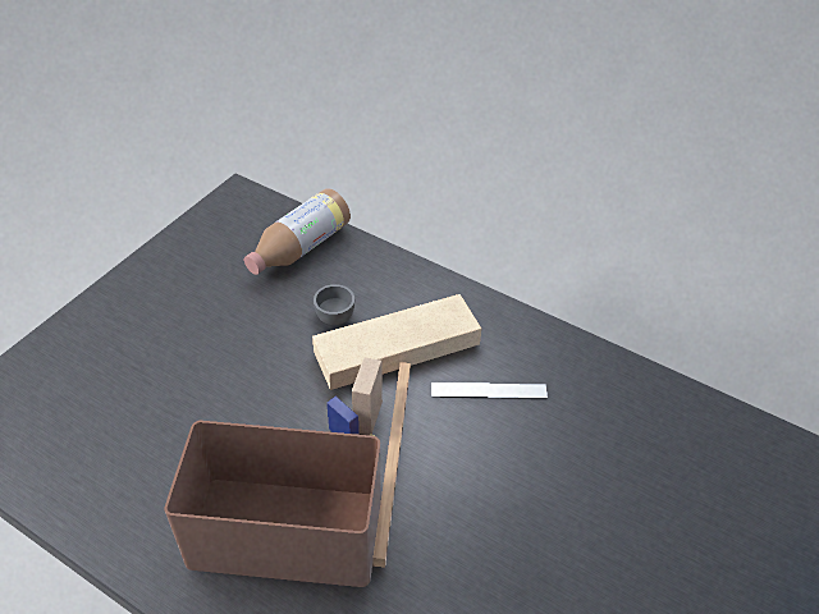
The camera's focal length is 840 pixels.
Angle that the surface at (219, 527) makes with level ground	90°
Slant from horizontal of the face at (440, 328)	0°
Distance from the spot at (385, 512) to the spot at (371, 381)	14.9 centimeters
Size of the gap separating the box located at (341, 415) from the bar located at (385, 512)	3.7 centimeters
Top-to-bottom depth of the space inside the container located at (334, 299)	2.1 centimeters
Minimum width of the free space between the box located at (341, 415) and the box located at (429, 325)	5.2 centimeters
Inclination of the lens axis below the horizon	47°
